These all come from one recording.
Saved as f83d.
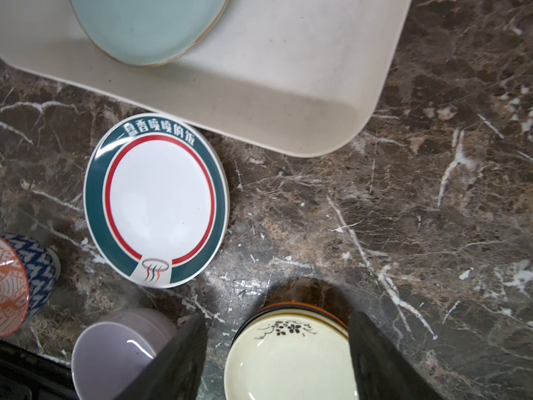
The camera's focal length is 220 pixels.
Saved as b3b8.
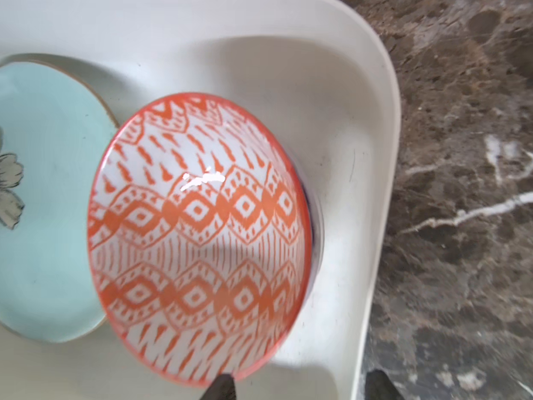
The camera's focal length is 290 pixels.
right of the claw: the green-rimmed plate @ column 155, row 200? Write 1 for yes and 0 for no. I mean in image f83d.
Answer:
0
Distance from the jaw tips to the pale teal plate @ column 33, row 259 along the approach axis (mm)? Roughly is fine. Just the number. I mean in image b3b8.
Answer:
143
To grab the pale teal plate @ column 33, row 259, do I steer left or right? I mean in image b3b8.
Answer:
left
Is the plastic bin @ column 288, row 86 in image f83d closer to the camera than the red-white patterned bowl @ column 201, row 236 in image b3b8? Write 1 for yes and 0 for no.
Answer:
0
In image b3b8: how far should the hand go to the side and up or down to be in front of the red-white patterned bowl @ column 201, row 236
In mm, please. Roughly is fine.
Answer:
56 left, 6 up
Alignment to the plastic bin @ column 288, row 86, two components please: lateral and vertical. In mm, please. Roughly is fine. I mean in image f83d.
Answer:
14 right, 79 up
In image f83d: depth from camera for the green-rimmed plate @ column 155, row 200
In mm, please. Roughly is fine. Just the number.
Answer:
266
